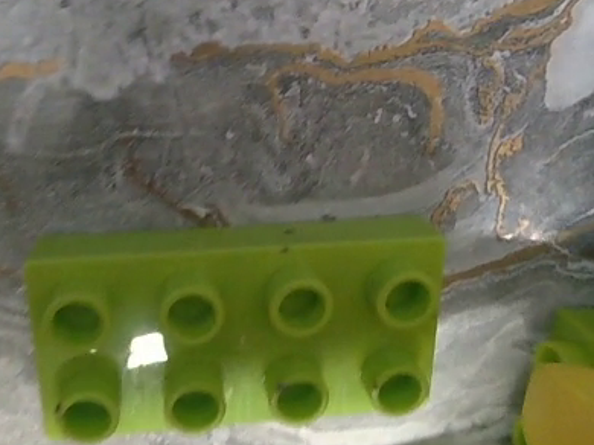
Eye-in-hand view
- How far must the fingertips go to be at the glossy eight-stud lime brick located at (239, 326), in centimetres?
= 1.2
